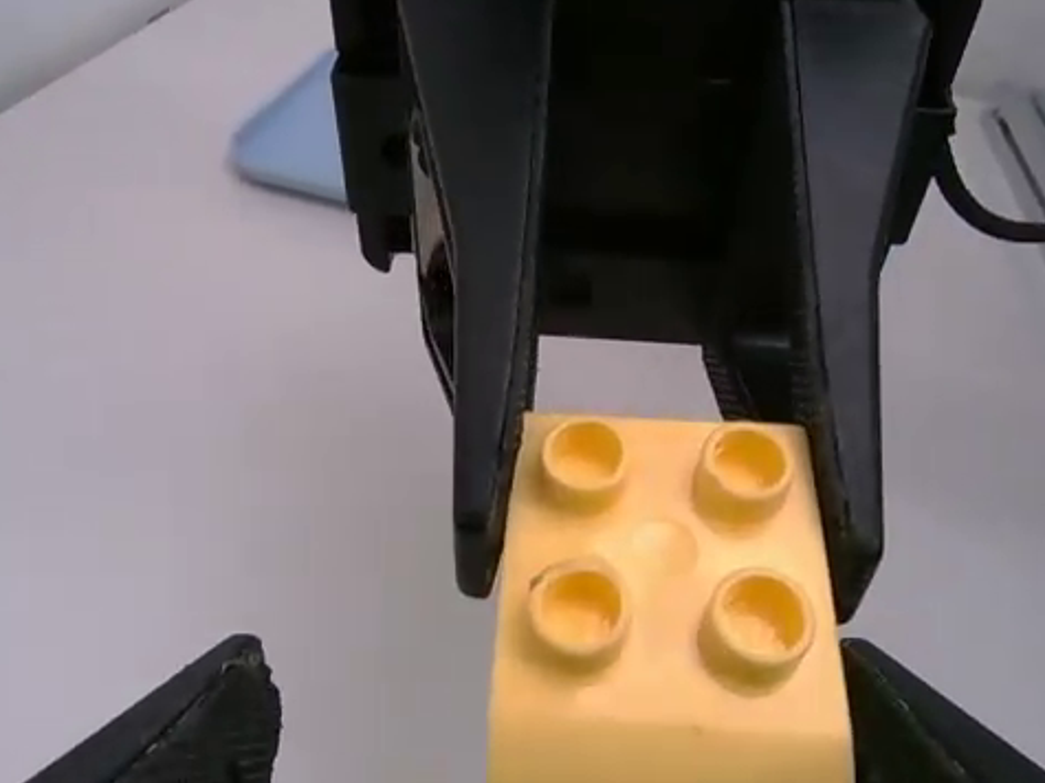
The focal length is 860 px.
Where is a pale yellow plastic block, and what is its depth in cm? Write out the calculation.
Pixel: (665, 698)
Endpoints: (493, 653), (839, 653)
Size in pixels = 839 - 493 = 346 px
Real size ~ 3.0 cm
Distance = focal length * real size / size in pixels = 860 * 3.0 / 346 = 7.5 cm
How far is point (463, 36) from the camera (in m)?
0.11
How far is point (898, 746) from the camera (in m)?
0.07
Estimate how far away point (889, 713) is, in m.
0.08
